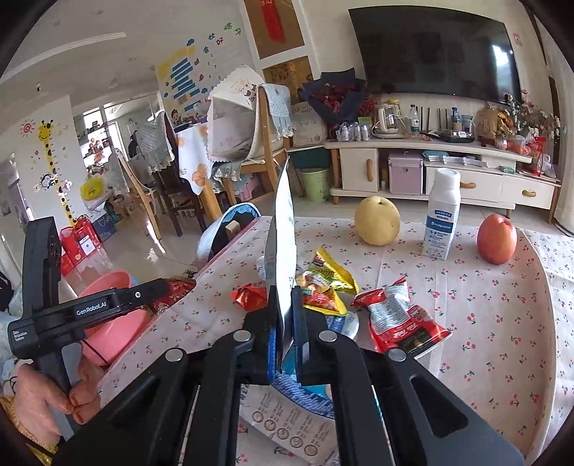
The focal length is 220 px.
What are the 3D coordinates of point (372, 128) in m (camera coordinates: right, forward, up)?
(0.533, 1.217, 0.695)

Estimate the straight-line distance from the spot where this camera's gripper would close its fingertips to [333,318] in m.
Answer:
0.122

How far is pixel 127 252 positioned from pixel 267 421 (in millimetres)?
2233

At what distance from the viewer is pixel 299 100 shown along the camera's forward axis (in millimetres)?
1482

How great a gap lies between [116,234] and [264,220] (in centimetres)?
294.8

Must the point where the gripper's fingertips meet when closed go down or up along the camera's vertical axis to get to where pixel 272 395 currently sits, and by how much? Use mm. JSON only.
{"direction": "down", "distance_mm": 124}

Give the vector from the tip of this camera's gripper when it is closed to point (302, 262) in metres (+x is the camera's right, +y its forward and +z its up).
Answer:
(0.022, 0.232, -0.005)

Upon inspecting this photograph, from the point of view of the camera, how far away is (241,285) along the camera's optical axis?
34.0 cm

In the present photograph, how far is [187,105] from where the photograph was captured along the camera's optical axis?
6.515ft

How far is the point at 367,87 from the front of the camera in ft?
3.834

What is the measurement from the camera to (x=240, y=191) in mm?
1743

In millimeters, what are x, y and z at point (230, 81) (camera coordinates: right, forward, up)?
(-350, 1055, 942)

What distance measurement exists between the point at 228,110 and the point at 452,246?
1.444 meters

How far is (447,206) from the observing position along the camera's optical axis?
24.3 centimetres

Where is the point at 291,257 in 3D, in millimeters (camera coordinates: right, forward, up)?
(1, 110, -10)

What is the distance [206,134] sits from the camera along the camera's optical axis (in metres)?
1.203

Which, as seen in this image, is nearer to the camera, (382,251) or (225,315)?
(225,315)

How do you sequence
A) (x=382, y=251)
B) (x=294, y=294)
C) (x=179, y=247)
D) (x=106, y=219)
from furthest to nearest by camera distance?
(x=106, y=219) → (x=179, y=247) → (x=382, y=251) → (x=294, y=294)

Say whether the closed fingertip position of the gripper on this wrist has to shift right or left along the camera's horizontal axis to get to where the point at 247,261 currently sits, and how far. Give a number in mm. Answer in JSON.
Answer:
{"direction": "left", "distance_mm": 75}

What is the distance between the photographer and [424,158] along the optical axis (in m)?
1.120

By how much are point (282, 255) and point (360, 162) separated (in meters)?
1.346

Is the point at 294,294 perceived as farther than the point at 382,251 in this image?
No

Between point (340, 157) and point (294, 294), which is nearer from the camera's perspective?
point (294, 294)

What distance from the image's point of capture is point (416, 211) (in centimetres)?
124.4

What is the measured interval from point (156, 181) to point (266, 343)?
177.7cm

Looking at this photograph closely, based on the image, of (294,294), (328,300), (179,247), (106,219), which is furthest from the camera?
(106,219)

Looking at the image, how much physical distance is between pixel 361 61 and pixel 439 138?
2.468 ft
